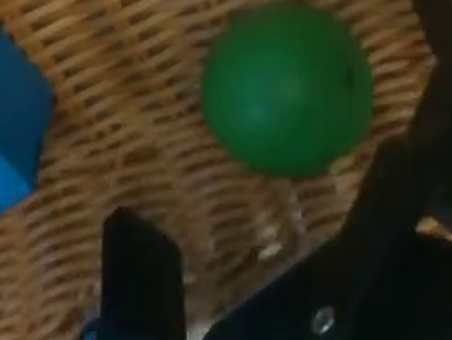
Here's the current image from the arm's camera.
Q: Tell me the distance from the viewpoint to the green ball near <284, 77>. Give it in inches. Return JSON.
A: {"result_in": 10.0}
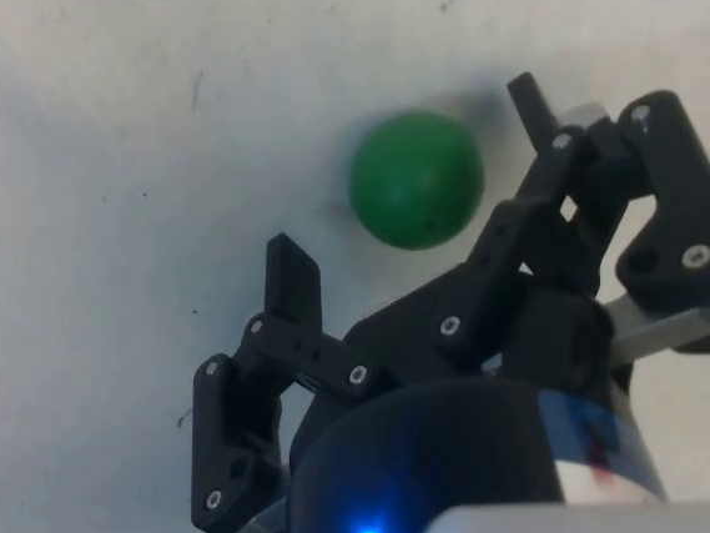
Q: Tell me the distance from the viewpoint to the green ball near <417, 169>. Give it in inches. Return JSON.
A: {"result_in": 9.0}
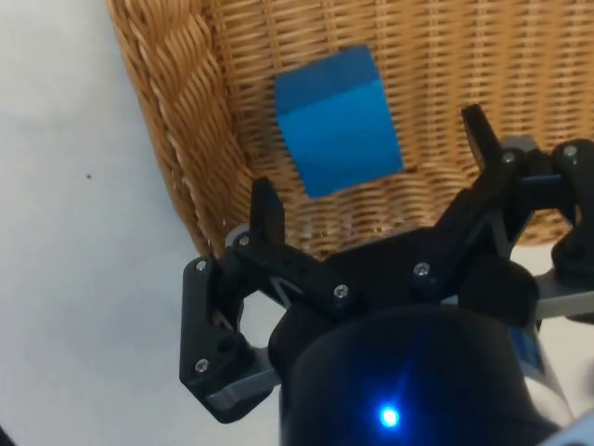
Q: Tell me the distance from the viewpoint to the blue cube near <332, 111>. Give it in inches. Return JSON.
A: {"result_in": 10.1}
